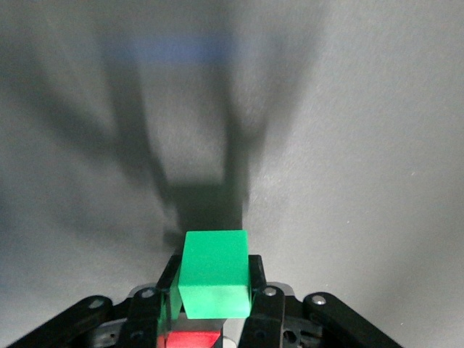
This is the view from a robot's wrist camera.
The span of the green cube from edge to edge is 0.034 m.
